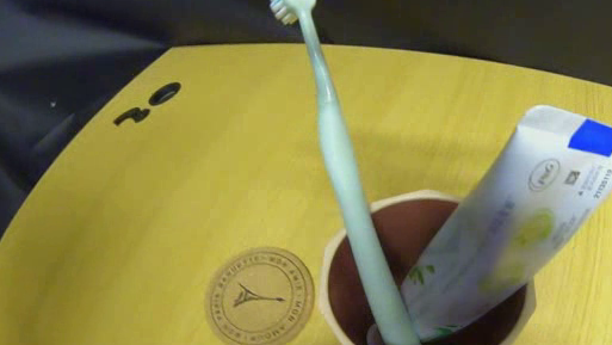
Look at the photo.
Q: The toothbrush seen at <348, 176> further away than the coaster seen at <259, 300>?
A: No
B: Yes
A: A
Q: The spot at <413, 223> further away than the toothpaste seen at <523, 219>?
A: No
B: Yes
A: B
Q: The spot at <197, 162> further away than the spot at <222, 18>?
A: Yes
B: No
A: B
Q: The spot at <510, 96> further away than the spot at <606, 45>?
A: Yes
B: No
A: A
Q: The spot at <385, 122> further away than the spot at <309, 253>?
A: No
B: Yes
A: B
